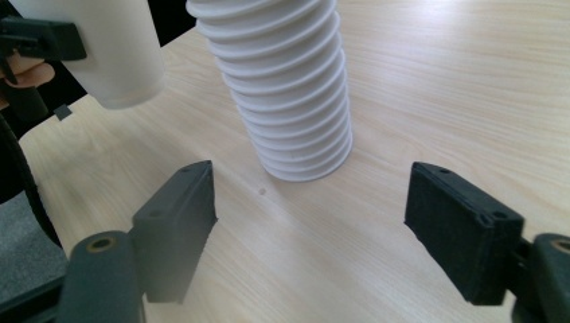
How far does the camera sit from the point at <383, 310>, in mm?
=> roughly 168 mm
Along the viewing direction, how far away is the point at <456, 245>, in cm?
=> roughly 7.8 cm
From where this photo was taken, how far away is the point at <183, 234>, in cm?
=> roughly 7.7 cm
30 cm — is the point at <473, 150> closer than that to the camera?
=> yes
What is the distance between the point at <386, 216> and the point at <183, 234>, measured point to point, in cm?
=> roughly 16.4 cm
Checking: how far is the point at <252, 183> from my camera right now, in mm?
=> roughly 257 mm
